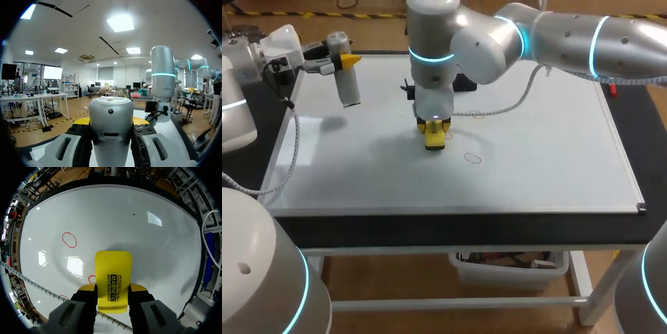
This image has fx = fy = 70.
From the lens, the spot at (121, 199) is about thirteen centimetres away.
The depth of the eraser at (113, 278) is nine centimetres.
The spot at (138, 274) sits fourteen centimetres from the camera.
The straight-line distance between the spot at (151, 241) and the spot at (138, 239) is three centimetres.
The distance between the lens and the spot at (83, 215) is thirteen centimetres.
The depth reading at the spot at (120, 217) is thirteen centimetres.
